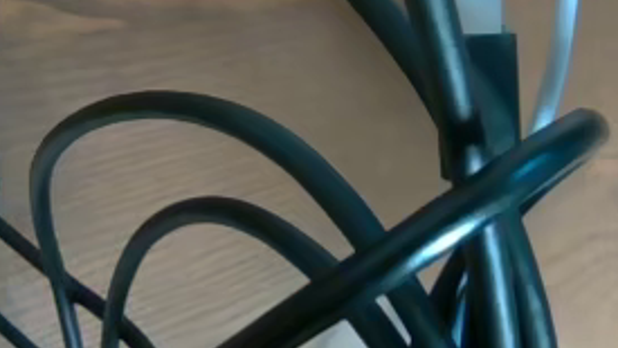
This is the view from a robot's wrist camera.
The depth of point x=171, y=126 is 12.7 inches.
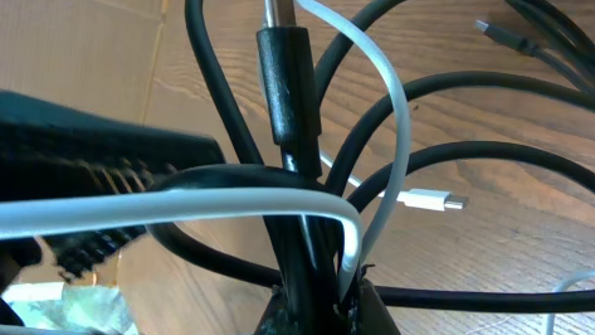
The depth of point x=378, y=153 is 12.6 inches.
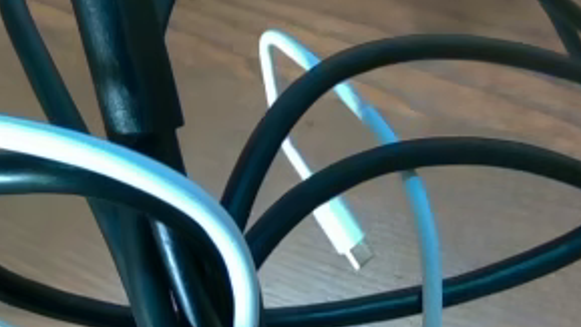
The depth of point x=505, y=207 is 13.3 inches.
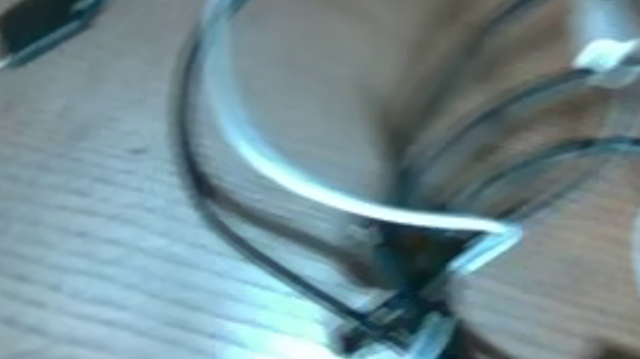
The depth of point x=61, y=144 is 9.9 inches.
